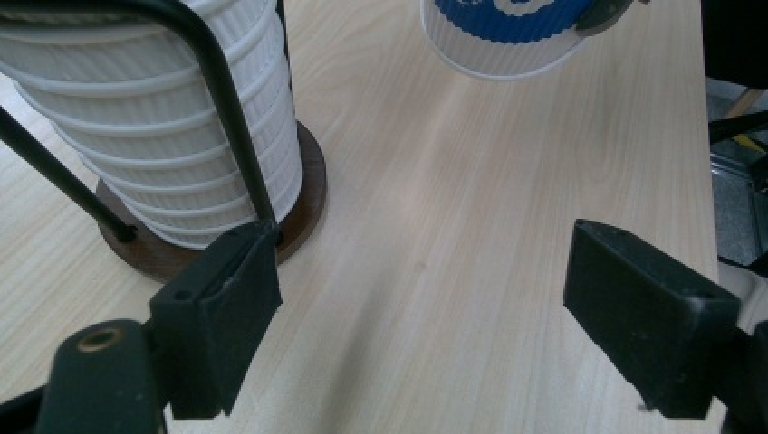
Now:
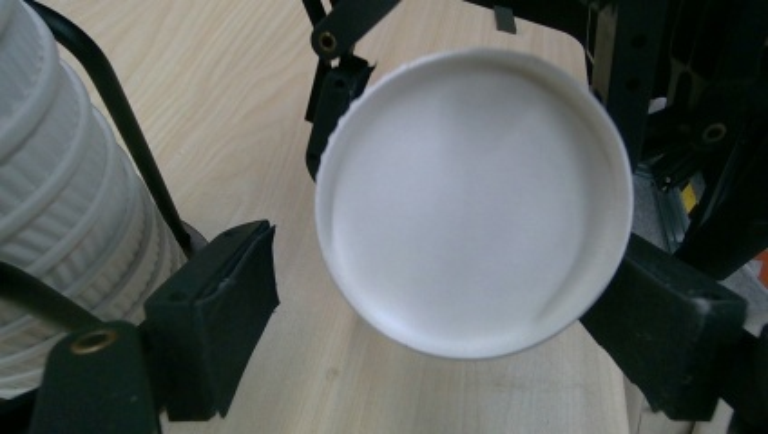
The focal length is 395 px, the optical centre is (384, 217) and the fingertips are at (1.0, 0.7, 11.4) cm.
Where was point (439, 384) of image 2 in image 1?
[523, 292]
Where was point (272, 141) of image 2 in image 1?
[371, 62]
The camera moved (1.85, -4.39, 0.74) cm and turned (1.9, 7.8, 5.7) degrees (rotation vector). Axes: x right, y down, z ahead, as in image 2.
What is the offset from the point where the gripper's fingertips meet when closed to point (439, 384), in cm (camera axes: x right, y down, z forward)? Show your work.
In image 1: (523, 292)
Lens distortion: small
Corrected for the turn = (523, 292) rotated by (-1.9, -7.8, -5.7) degrees = (473, 291)
Parallax in y = 291 - 384 = -93 px
Pixels from centre = 291 - 217 = 74 px
Depth = (focal length * move down - pixels from centre * move ahead) / parallax = (395 * (-4.39) - 74 * 0.74) / (-93) = (-1734.05 - 54.76) / (-93) = -1788.81 / (-93) = 19.2 cm
Right of the camera = (x - centre x) * depth / focal length = (439 - 384) * 19.2 / 395 = 2.7 cm
Down from the camera = (y - centre y) * depth / focal length = (384 - 217) * 19.2 / 395 = 8.1 cm
From the fingertips = (right, down, depth) - fingertips = (2.7, 8.1, 19.2) - (1.0, 0.7, 11.4) = (1.7, 7.4, 7.8) cm
If I closed now, would that point be between the fingertips? no
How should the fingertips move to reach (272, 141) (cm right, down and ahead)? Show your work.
In image 1: (371, 62)
Lens distortion: small
Corrected for the turn = (371, 62) rotated by (-1.9, -7.8, -5.7) degrees = (302, 79)
Parallax in y = 79 - 141 = -62 px
Pixels from centre = 79 - 217 = -138 px
Depth = (focal length * move down - pixels from centre * move ahead) / parallax = (395 * (-4.39) - (-138) * 0.74) / (-62) = (-1734.05 - (-102.12)) / (-62) = -1631.93 / (-62) = 26.3 cm
Right of the camera = (x - centre x) * depth / focal length = (272 - 384) * 26.3 / 395 = -7.5 cm
Down from the camera = (y - centre y) * depth / focal length = (141 - 217) * 26.3 / 395 = -5.1 cm
From the fingertips = (right, down, depth) - fingertips = (-7.5, -5.1, 26.3) - (1.0, 0.7, 11.4) = (-8.5, -5.8, 14.9) cm
If I closed now, would that point be between the fingertips? no
